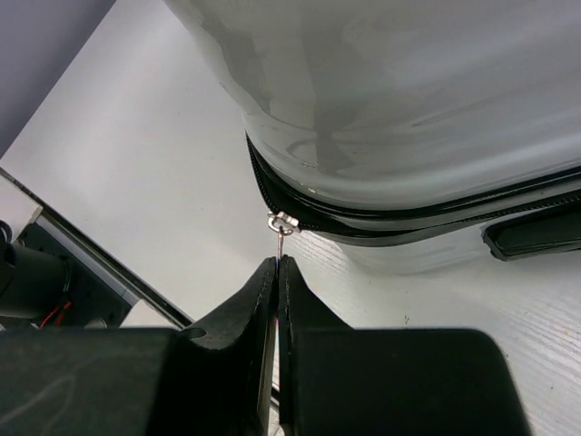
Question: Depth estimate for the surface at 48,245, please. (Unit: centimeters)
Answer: 38

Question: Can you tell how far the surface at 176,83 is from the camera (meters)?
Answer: 0.41

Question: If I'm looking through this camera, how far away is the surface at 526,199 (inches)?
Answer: 5

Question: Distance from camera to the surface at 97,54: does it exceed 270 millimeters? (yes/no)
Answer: Yes

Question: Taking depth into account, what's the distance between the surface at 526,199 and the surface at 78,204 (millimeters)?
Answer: 417

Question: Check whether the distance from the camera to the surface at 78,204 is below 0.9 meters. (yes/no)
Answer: Yes

